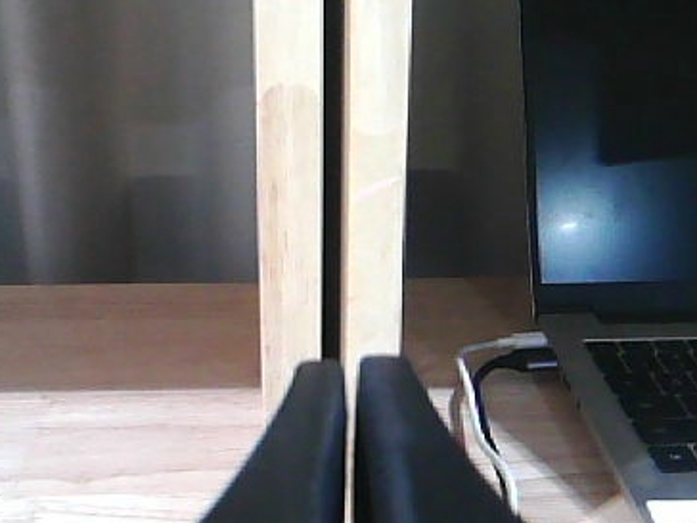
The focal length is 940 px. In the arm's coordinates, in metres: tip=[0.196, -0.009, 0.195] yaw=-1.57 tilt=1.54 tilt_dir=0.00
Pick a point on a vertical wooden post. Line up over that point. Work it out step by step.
Vertical wooden post: at (376, 75)
Going straight down, the gripper lands: below the picture
Gap right in the picture: about 0.009 m
Gap up in the picture: about 0.150 m
Picture right, in the arm's axes = (cos(yaw), sin(yaw)) = (cos(-1.57), sin(-1.57)) = (0.001, -1.000)
Picture up, in the arm's axes = (-sin(yaw), cos(yaw)) = (1.000, 0.001)
Move = gap right * picture right + gap up * picture up = 0.009 * (0.001, -1.000) + 0.150 * (1.000, 0.001) = (0.150, -0.009) m
Goal = tip + move = (0.196, -0.009) + (0.150, -0.009) = (0.346, -0.018) m
Distance to move = sqrt(0.150^2 + (-0.009)^2) = 0.150 m
Lined up before the move (within 0.02 m)? 0.150 >= 0.02, so no
